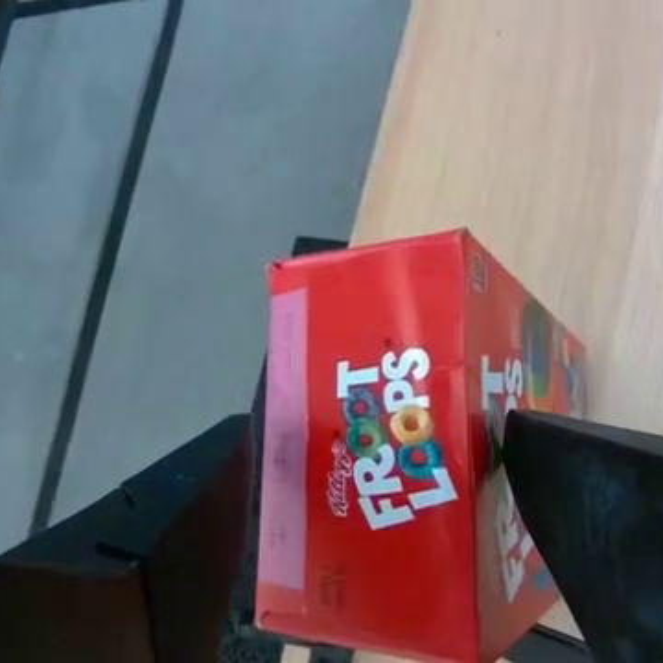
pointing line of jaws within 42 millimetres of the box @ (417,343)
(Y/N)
Y.
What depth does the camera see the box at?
103 millimetres.
